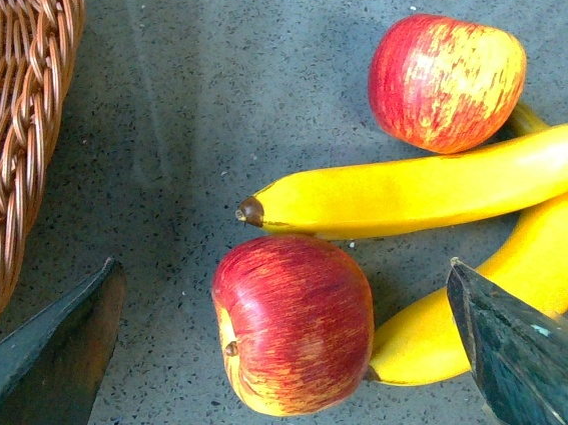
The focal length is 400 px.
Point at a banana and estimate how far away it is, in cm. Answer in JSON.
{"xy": [369, 200], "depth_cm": 19.7}
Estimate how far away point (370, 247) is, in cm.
23.1
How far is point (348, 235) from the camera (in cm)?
20.4
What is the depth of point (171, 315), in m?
0.207
